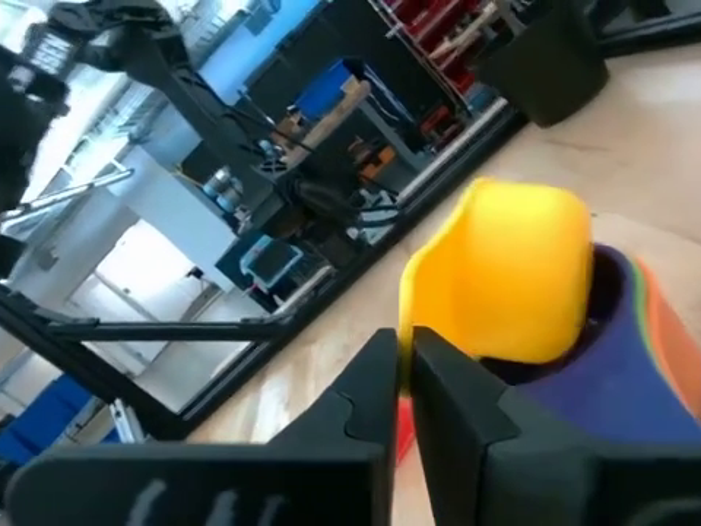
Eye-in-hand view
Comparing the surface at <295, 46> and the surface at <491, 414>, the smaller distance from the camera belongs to the surface at <491, 414>.
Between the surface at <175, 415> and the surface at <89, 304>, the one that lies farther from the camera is the surface at <89, 304>.
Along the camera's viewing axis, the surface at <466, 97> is 12 feet out.
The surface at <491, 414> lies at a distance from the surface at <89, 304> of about 16 feet.
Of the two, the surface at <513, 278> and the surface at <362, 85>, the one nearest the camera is the surface at <513, 278>.
